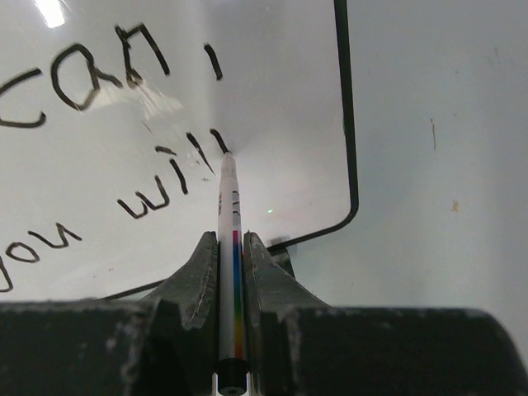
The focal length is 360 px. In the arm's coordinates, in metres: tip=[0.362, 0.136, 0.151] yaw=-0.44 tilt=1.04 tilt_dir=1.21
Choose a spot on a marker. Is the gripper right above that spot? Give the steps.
Marker: pixel (233, 366)
Where the gripper would land: (233, 240)
Error right in the image ≈ 0.008 m
Error up in the image ≈ -0.033 m
Image right, in the arm's axes = (cos(yaw), sin(yaw)) = (cos(-0.44), sin(-0.44)) = (0.905, -0.426)
Image up, in the arm's axes = (-sin(yaw), cos(yaw)) = (0.426, 0.905)
Move = error right * image right + error up * image up = 0.008 * (0.905, -0.426) + (-0.033) * (0.426, 0.905) = (-0.007, -0.033) m
Goal = tip + move = (0.362, 0.136) + (-0.007, -0.033) = (0.355, 0.103) m
Distance to move = sqrt((-0.007)^2 + (-0.033)^2) = 0.034 m
Lined up (within 0.02 m)? 0.034 >= 0.02, so no
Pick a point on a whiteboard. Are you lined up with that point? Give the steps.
Whiteboard: pixel (65, 106)
Where the gripper would land: (233, 240)
Error right in the image ≈ -0.081 m
Error up in the image ≈ 0.065 m
Image right, in the arm's axes = (cos(yaw), sin(yaw)) = (cos(-0.44), sin(-0.44)) = (0.905, -0.426)
Image up, in the arm's axes = (-sin(yaw), cos(yaw)) = (0.426, 0.905)
Move = error right * image right + error up * image up = -0.081 * (0.905, -0.426) + 0.065 * (0.426, 0.905) = (-0.046, 0.093) m
Goal = tip + move = (0.362, 0.136) + (-0.046, 0.093) = (0.316, 0.229) m
Distance to move = sqrt((-0.046)^2 + 0.093^2) = 0.104 m
Lined up (within 0.02 m)? 0.104 >= 0.02, so no
